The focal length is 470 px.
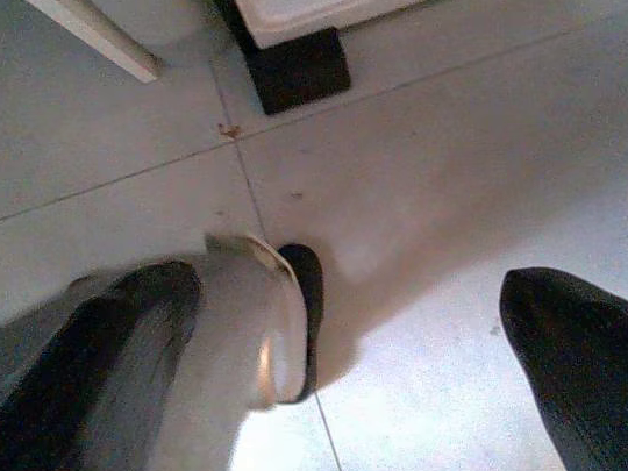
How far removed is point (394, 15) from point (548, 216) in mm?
312

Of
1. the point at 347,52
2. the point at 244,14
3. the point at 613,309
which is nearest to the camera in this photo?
the point at 613,309

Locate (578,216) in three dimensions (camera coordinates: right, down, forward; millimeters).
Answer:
(329, -23, 576)

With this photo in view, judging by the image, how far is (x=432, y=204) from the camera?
58.1 centimetres

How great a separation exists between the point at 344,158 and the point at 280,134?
0.280 ft

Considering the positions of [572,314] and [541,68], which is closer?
[572,314]

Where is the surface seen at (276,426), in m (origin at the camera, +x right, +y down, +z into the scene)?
(-0.048, 0.242, 0.599)

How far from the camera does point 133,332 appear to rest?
0.239 feet

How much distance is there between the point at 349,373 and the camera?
593 mm

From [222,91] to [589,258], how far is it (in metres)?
0.502

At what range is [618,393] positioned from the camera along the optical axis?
0.067 metres

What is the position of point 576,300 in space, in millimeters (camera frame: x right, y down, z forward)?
(44, 11, 78)

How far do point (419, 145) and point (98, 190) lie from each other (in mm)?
410

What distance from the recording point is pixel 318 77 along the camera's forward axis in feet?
1.793

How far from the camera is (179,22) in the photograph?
0.466 metres

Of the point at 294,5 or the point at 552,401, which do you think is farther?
the point at 294,5

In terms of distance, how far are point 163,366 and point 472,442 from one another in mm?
595

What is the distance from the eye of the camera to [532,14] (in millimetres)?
569

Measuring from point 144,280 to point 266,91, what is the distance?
49.4cm

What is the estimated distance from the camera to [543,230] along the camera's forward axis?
57.7cm

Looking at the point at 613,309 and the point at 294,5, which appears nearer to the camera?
the point at 613,309

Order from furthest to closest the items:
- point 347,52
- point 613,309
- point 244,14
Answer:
1. point 347,52
2. point 244,14
3. point 613,309

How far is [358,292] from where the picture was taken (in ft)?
1.935
